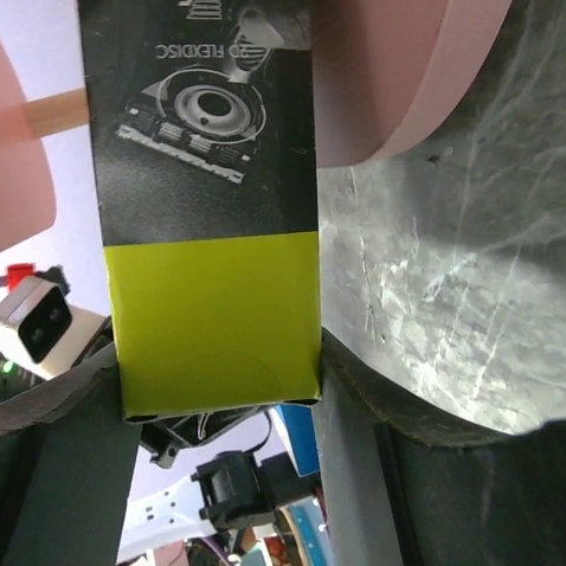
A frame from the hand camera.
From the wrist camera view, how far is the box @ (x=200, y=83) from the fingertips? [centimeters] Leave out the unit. 7.6
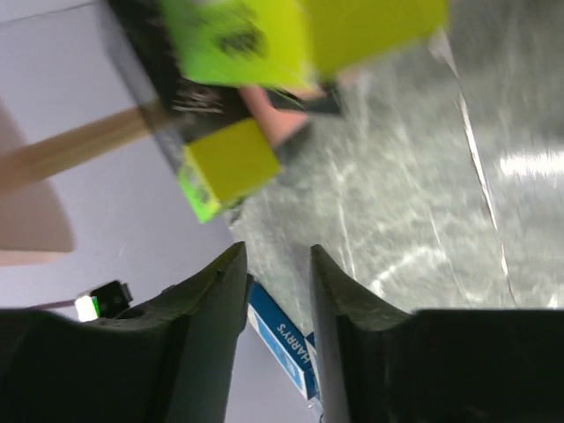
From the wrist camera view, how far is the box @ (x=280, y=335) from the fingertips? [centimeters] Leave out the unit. 44.1
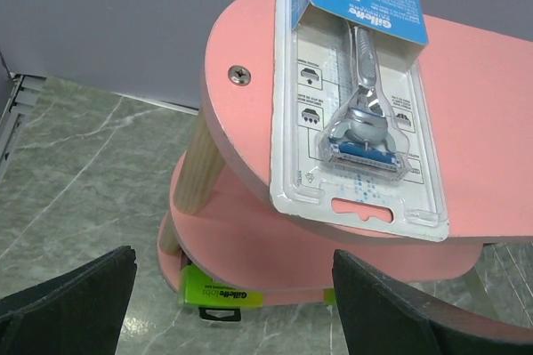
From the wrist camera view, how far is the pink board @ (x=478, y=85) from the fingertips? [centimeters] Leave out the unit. 23.2
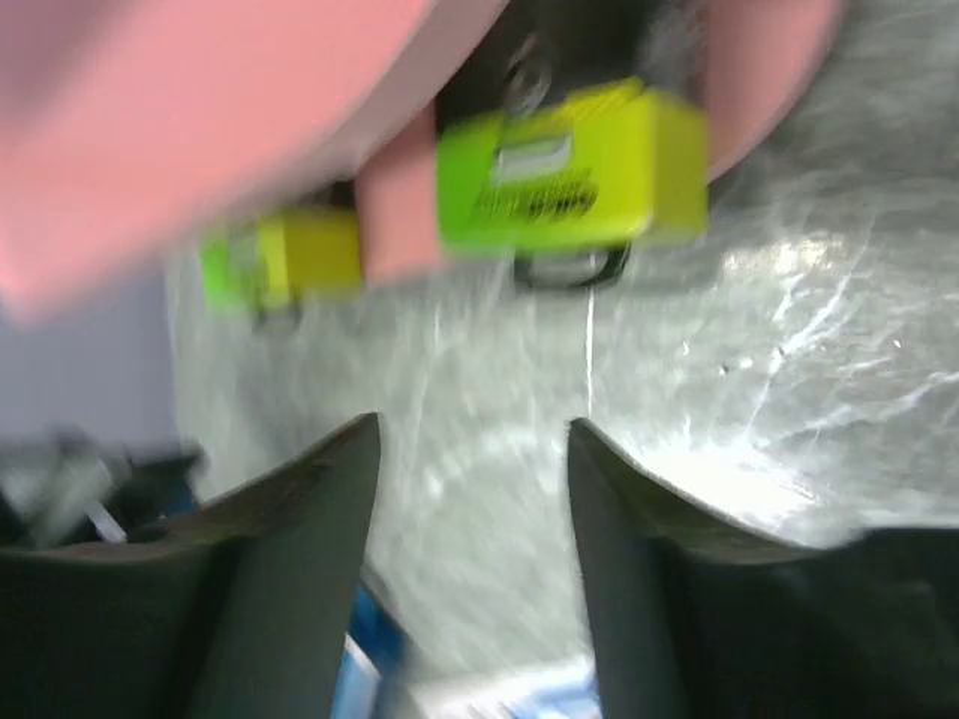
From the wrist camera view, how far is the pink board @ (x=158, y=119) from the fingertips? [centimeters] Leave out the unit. 12.5
